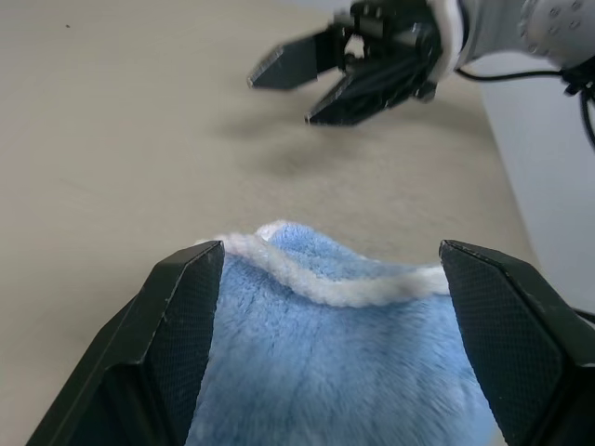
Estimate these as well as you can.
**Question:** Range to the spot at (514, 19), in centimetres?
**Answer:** 23.2

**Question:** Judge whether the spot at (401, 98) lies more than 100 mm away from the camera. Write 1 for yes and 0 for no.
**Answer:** 1

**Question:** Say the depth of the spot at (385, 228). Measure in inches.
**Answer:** 9.5

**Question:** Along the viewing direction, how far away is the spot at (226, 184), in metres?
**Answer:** 0.245

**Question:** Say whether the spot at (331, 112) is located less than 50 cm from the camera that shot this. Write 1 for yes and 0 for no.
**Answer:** 1

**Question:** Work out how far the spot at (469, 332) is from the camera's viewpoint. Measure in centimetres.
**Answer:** 8.7

